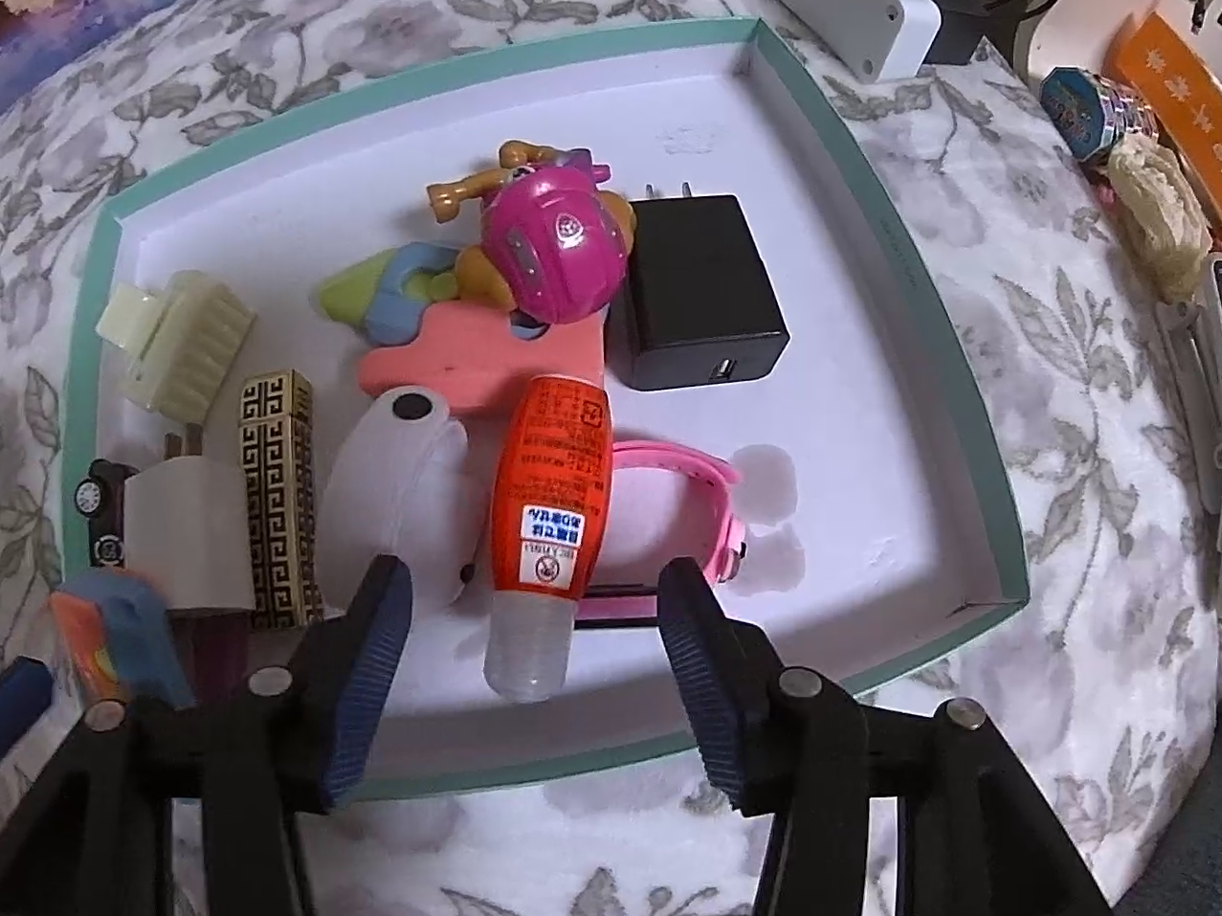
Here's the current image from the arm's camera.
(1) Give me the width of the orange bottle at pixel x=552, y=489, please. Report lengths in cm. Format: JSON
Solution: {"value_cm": 2.5}
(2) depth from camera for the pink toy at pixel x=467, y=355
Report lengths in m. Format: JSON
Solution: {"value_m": 0.161}
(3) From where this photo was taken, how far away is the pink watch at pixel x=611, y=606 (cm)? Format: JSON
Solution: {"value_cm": 13.8}
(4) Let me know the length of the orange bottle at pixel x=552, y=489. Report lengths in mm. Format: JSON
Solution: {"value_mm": 76}
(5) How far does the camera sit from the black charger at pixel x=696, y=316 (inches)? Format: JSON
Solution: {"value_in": 5.8}
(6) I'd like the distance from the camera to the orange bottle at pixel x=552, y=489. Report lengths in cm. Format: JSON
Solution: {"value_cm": 13.0}
